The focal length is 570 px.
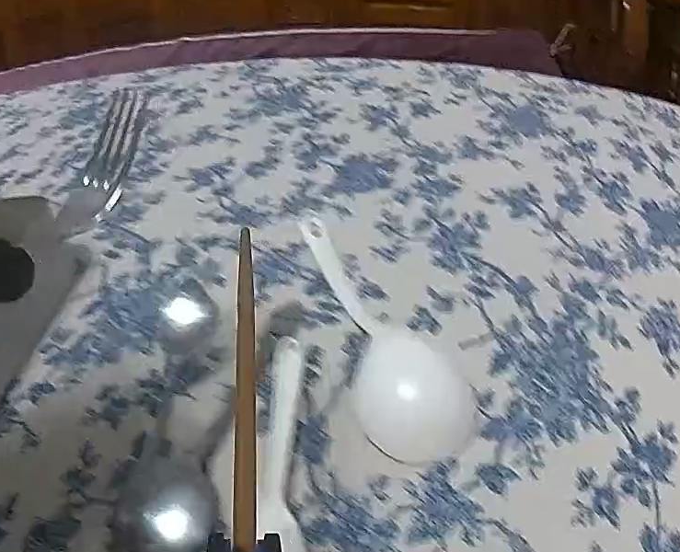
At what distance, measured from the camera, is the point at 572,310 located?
0.301 m

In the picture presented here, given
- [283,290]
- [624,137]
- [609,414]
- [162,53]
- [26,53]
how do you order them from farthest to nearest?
[26,53]
[162,53]
[624,137]
[283,290]
[609,414]

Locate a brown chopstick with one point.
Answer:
[244,381]

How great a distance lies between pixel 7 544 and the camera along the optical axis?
196 mm

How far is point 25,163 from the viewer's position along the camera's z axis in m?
0.507

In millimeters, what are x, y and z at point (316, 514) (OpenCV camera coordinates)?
(-8, 94, 211)

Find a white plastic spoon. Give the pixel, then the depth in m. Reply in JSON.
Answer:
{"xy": [282, 428], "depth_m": 0.240}

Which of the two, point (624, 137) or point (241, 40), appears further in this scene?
point (241, 40)

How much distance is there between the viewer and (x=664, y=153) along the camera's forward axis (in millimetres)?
470

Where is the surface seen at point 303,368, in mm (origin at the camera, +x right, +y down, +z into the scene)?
(-18, 45, 271)

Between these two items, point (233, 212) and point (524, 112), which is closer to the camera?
point (233, 212)

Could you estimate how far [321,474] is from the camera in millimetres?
225

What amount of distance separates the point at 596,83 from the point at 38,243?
794 millimetres

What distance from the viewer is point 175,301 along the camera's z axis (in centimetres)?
31.3

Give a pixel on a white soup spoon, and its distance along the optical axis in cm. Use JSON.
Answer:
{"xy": [412, 396], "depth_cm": 25.0}

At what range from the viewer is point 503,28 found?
112.8 centimetres

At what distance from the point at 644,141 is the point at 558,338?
12.58 inches

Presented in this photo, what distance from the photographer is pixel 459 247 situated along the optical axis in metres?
0.346

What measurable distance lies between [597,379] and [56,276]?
312mm

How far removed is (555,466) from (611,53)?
62.9cm
